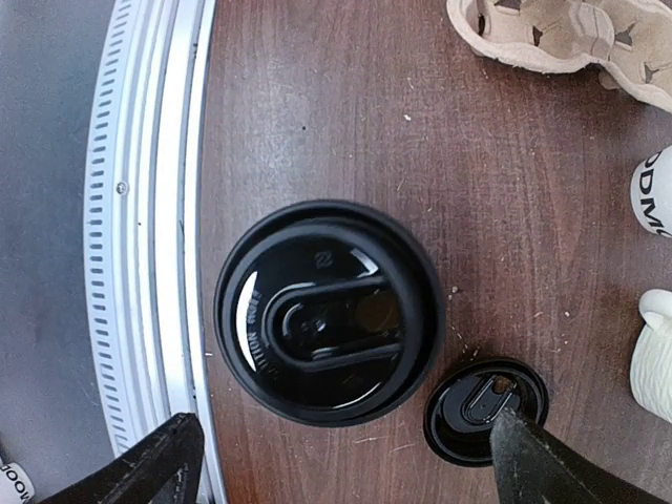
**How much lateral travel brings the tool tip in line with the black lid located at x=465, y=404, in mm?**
Right: 86mm.

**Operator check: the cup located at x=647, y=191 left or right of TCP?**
Right.

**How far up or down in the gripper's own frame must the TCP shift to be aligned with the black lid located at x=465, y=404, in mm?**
Down: 105mm.

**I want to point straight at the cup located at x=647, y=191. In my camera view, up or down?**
Up.

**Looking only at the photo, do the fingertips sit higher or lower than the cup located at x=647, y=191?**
Lower.

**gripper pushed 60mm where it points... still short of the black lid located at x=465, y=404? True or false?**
True.

